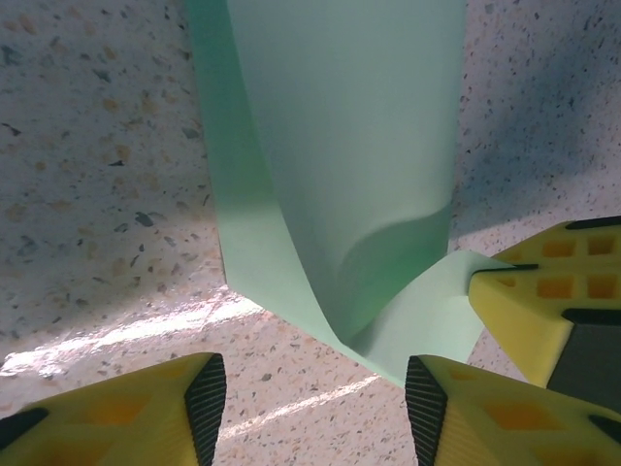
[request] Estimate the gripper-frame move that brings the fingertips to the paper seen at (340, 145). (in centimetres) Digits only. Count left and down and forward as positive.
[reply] (-0.7, -4.3, 5.3)
